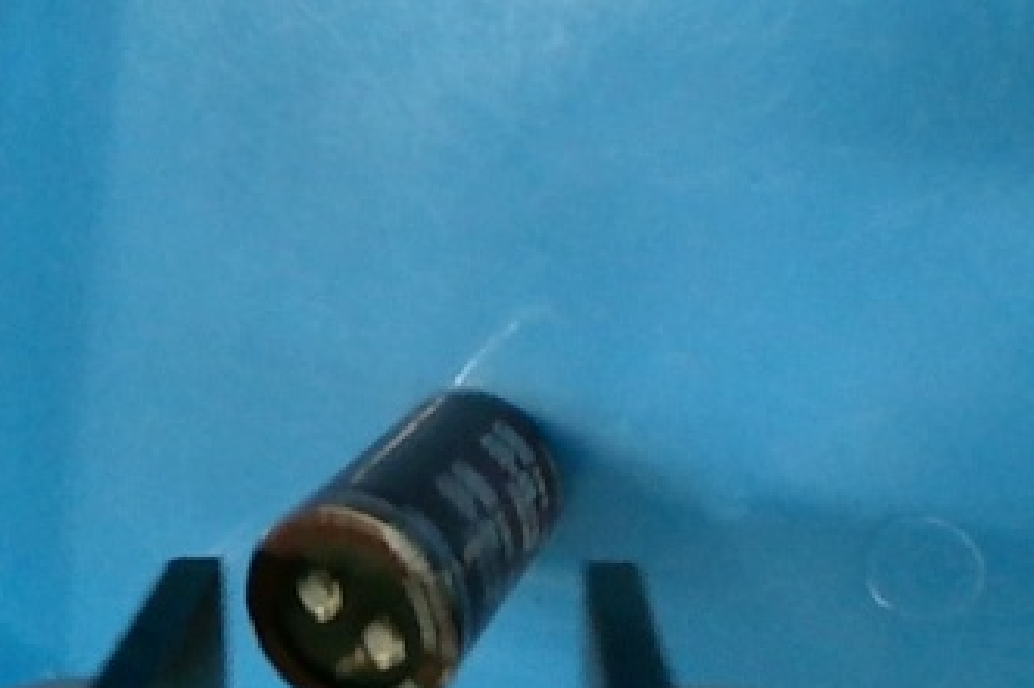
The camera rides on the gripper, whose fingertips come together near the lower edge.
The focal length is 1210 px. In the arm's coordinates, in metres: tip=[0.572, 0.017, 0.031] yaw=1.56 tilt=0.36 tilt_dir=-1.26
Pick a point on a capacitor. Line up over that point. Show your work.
Capacitor: at (406, 549)
Going straight down, the gripper lands at: (398, 668)
Gap right in the picture ≈ 0.007 m
Gap up in the picture ≈ 0.024 m
Picture right, in the arm's axes = (cos(yaw), sin(yaw)) = (cos(1.56), sin(1.56)) = (0.011, 1.000)
Picture up, in the arm's axes = (-sin(yaw), cos(yaw)) = (-1.000, 0.011)
Move = gap right · picture right + gap up · picture up = 0.007 · (0.011, 1.000) + 0.024 · (-1.000, 0.011) = (-0.024, 0.007) m
New position = tip + move = (0.572, 0.017) + (-0.024, 0.007) = (0.548, 0.024) m
Length of the move = √((-0.024)² + 0.007²) = 0.025 m
Lined up to begin with (within 0.02 m)? 0.025 ≥ 0.02, so no
